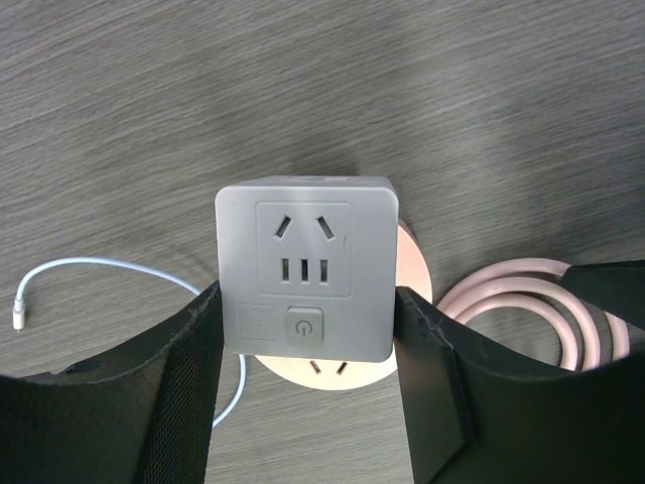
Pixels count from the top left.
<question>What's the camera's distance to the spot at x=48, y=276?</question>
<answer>around 23.6 centimetres</answer>
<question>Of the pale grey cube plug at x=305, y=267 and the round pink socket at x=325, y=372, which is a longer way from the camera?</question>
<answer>the round pink socket</answer>
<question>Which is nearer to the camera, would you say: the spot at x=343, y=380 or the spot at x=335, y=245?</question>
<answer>the spot at x=335, y=245</answer>
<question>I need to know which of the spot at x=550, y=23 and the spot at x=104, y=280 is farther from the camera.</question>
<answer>the spot at x=104, y=280</answer>
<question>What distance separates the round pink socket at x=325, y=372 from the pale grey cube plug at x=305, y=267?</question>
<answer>around 9.7 centimetres</answer>
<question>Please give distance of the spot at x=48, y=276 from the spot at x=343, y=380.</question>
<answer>around 18.6 centimetres</answer>
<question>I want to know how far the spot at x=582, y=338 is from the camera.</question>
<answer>around 22.0 centimetres</answer>
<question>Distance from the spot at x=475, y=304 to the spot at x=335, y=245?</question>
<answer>around 12.5 centimetres</answer>
